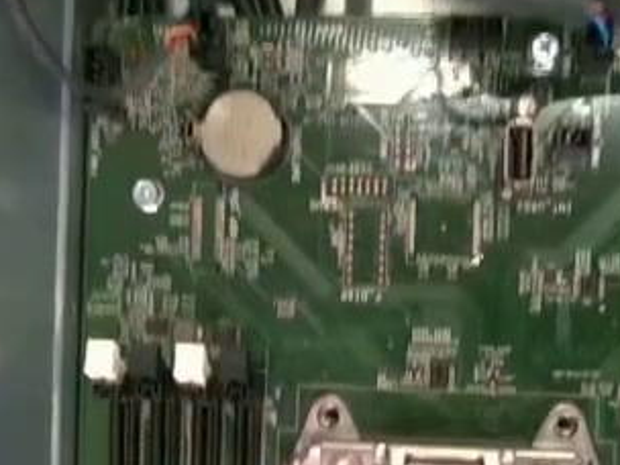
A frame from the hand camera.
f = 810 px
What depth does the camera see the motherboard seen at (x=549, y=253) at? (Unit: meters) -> 0.187m
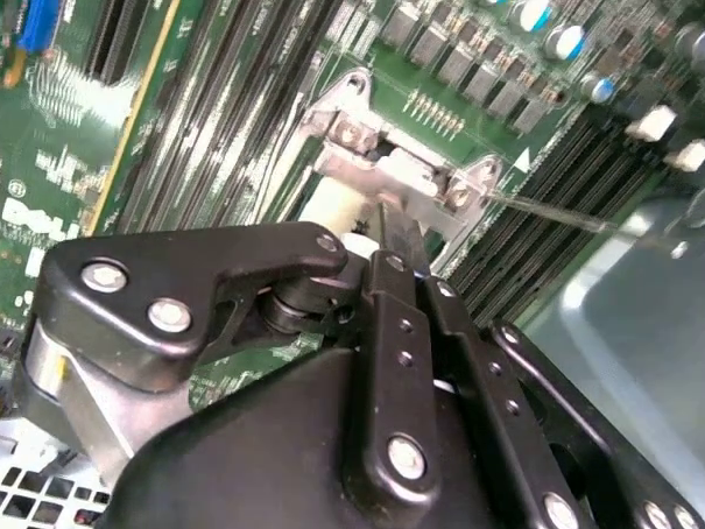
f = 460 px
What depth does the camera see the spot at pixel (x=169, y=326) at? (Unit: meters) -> 0.067m
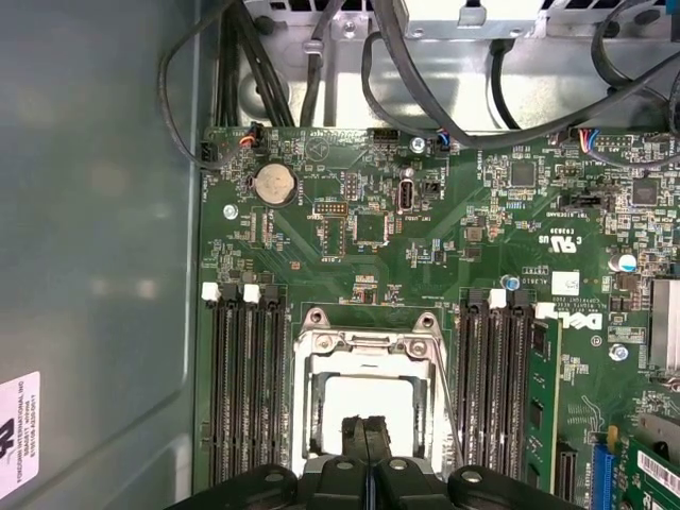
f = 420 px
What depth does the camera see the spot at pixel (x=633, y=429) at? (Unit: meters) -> 0.201m
